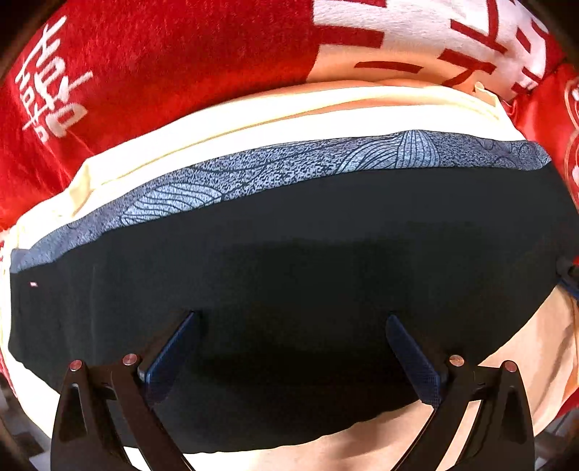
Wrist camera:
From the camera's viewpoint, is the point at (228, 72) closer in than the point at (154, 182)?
Yes
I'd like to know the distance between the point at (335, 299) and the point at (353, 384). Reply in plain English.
They're about 2.0 inches apart.
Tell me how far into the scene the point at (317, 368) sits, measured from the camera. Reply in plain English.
Its depth is about 4.3 inches.
